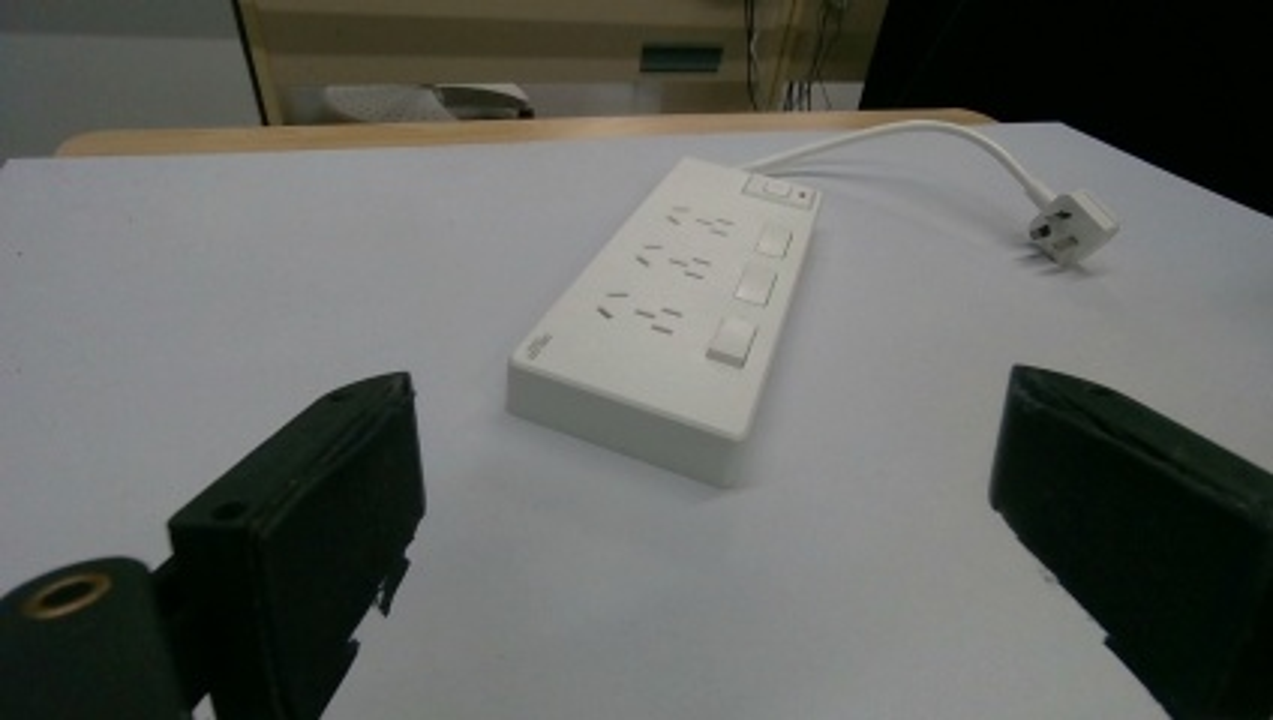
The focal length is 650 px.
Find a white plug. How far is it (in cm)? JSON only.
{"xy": [1073, 226], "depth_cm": 37.3}
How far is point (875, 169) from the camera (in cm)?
47.0
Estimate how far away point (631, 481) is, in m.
0.221
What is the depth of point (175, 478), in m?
0.199
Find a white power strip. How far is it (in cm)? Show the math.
Location: (677, 307)
Endpoints: (578, 278), (779, 341)
Size in pixels = sqrt((779 - 578)**2 + (341 - 278)**2) = 211 px
Physical size ~ 8.4 cm
Depth = focal length * physical size / size in pixels = 650 * 8.4 / 211 = 25.9 cm
